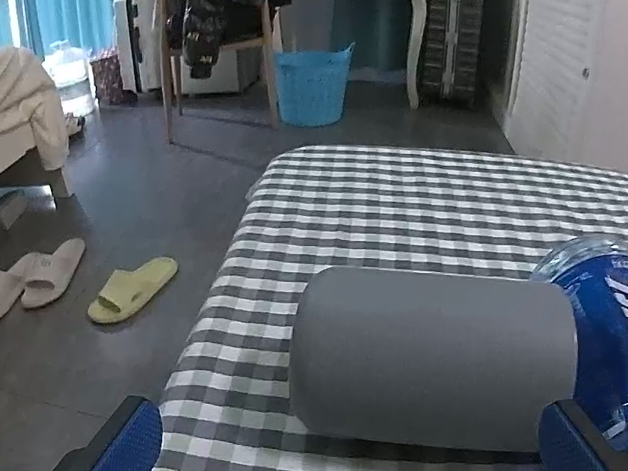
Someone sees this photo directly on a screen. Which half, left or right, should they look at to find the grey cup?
Right
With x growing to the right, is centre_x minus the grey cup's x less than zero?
Yes
